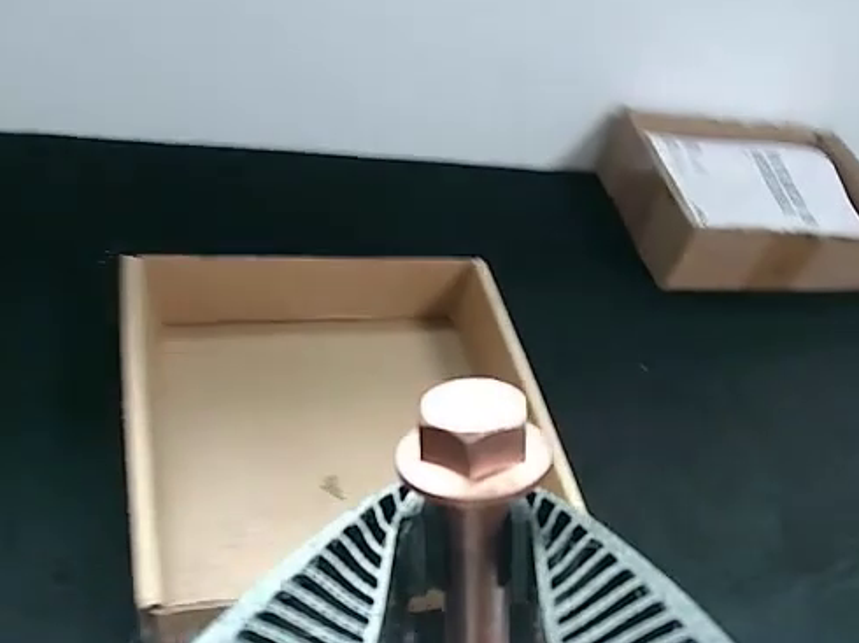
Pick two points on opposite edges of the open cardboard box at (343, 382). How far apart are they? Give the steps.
Physical size ≈ 17.0 cm
Edges: (127, 463), (508, 321)
Apparent size = √((508 − 127)² + (463 − 321)²) = 407 px
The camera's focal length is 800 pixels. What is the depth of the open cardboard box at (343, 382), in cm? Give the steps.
Distance = focal length × physical size ÷ apparent size = 800 × 17.0 ÷ 407 = 33.4 cm
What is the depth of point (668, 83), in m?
0.534
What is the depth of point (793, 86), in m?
0.574
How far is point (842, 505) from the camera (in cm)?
44.3
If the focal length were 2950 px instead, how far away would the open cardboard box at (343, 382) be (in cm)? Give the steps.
Distance = focal length × physical size ÷ apparent size = 2950 × 17.0 ÷ 407 = 123.2 cm
